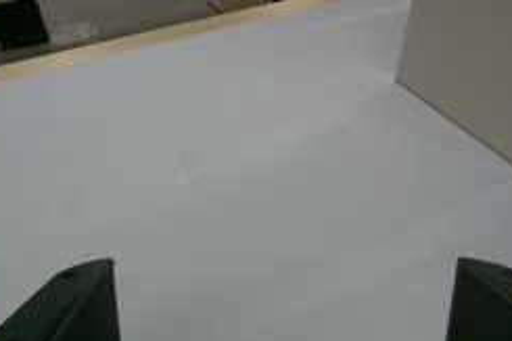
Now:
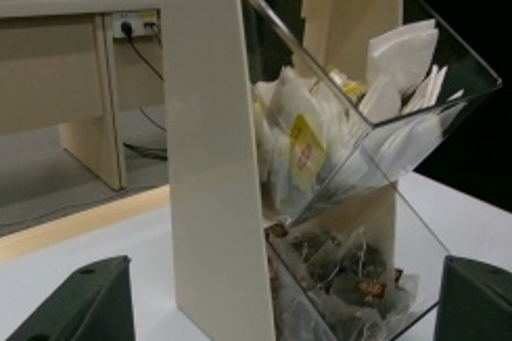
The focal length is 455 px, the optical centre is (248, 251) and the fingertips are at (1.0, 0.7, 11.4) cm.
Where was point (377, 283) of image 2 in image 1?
out of view
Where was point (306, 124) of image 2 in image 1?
out of view
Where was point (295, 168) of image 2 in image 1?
out of view
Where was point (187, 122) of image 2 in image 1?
out of view
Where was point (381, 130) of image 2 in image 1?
out of view
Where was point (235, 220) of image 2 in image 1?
out of view
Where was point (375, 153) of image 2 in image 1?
out of view
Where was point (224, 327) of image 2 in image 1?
[464, 90]
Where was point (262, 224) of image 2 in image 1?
out of view
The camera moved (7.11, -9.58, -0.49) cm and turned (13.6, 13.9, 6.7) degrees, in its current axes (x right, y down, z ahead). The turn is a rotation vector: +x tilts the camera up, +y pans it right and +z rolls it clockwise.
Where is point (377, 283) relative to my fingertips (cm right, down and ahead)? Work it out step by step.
Match in image 1: out of view, so can't triangulate
Depth ≈ 31.4 cm
Right of the camera = (x - centre x) * depth / focal length = (377 - 248) * 31.4 / 455 = 8.9 cm
Down from the camera = (y - centre y) * depth / focal length = (283 - 251) * 31.4 / 455 = 2.2 cm
From the fingertips = (right, down, depth) - fingertips = (8.9, 2.2, 31.4) - (1.0, 0.7, 11.4) = (7.9, 1.5, 20.0) cm
Between the fingers? no
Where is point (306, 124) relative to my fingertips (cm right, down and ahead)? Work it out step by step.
Match in image 1: out of view, so can't triangulate
Depth ≈ 21.7 cm
Right of the camera = (x - centre x) * depth / focal length = (306 - 248) * 21.7 / 455 = 2.8 cm
Down from the camera = (y - centre y) * depth / focal length = (124 - 251) * 21.7 / 455 = -6.1 cm
From the fingertips = (right, down, depth) - fingertips = (2.8, -6.1, 21.7) - (1.0, 0.7, 11.4) = (1.8, -6.8, 10.3) cm
Between the fingers? no
